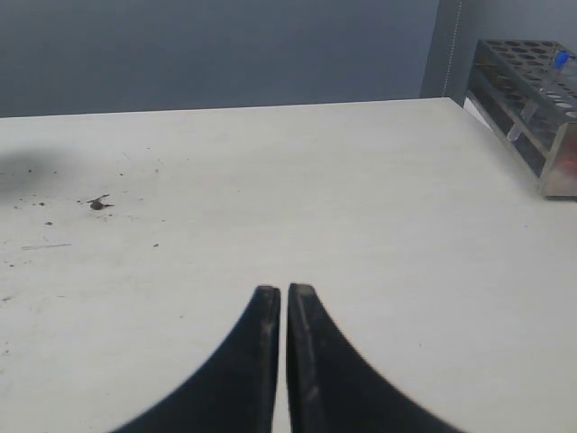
| the spot at 356,338 z-depth | 322 mm |
| which farther the spot at 141,313 or the tube rack located at 531,96 | The tube rack located at 531,96 |
| the dark crumb located at 97,203 distance from viewpoint | 455 mm |
| Distance (the dark crumb located at 97,203, the tube rack located at 531,96) | 491 mm |
| the spot at 23,155 observed depth | 535 mm |
